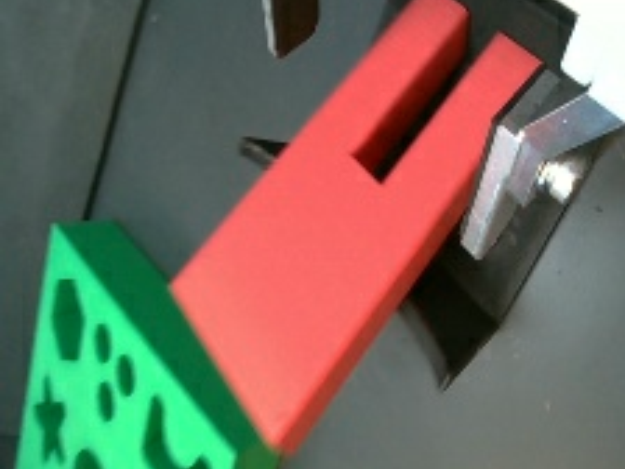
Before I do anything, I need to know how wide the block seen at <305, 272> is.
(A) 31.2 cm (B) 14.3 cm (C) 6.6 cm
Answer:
C
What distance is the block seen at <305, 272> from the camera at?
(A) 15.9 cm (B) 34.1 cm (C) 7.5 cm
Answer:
A
